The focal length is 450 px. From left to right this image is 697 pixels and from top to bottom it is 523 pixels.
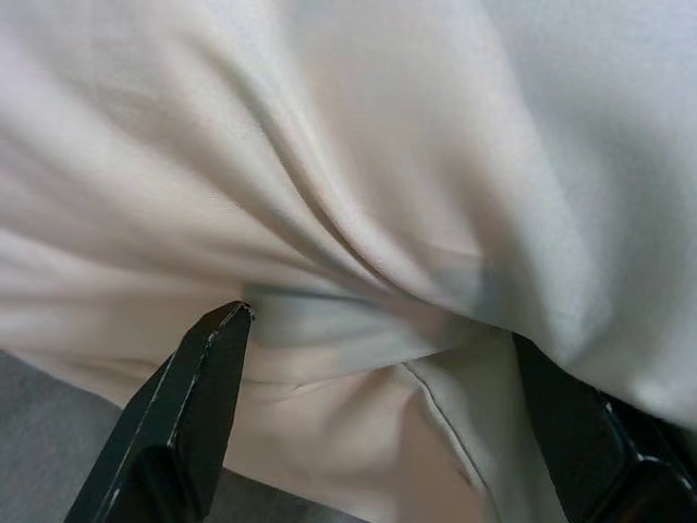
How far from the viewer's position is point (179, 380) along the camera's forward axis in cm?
7.7

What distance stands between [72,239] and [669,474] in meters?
0.127

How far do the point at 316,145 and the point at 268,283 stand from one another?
0.041 m

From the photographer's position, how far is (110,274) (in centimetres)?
11.4

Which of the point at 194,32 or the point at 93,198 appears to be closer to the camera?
the point at 194,32

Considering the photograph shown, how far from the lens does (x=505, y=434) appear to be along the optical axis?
0.102 m

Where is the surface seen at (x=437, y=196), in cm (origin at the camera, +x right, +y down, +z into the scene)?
(1.3, -1.0, 6.9)

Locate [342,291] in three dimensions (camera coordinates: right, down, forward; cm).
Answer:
(-0.2, 0.7, 10.0)

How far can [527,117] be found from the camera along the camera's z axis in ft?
0.208

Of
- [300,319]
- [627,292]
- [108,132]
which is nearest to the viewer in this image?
[627,292]

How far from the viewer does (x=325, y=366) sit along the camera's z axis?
0.114 m

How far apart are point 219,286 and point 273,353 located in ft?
0.075

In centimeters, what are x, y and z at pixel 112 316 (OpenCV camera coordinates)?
(-6.7, 1.6, 12.5)

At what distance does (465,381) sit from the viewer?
107mm

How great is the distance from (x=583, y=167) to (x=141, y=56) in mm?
73

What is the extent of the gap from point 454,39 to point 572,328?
47mm

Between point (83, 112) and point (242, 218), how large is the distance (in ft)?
0.119

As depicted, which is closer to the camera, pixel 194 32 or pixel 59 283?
pixel 194 32

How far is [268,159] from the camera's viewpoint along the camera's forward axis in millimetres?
77

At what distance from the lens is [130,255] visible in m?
0.104

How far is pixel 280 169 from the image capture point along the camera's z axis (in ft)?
0.254

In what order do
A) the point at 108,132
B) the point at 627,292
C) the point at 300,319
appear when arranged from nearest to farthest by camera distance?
1. the point at 627,292
2. the point at 108,132
3. the point at 300,319

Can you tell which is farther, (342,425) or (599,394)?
(342,425)
